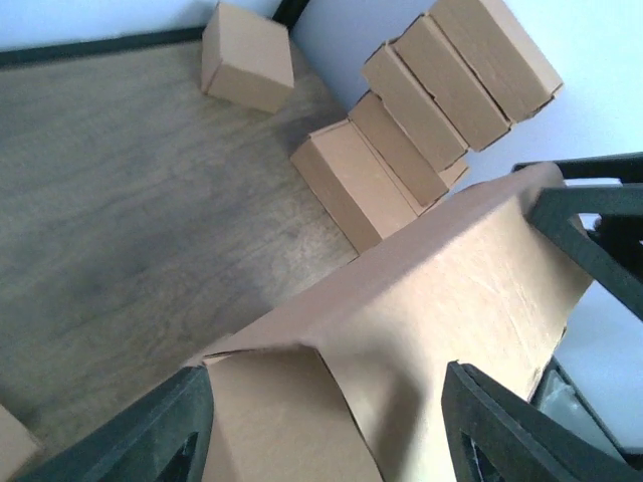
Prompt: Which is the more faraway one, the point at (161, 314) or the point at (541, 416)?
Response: The point at (161, 314).

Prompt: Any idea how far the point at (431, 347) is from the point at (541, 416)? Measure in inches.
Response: ~2.2 inches.

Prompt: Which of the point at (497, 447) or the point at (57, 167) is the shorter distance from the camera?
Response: The point at (497, 447).

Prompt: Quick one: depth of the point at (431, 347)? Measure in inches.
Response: ~4.7 inches.

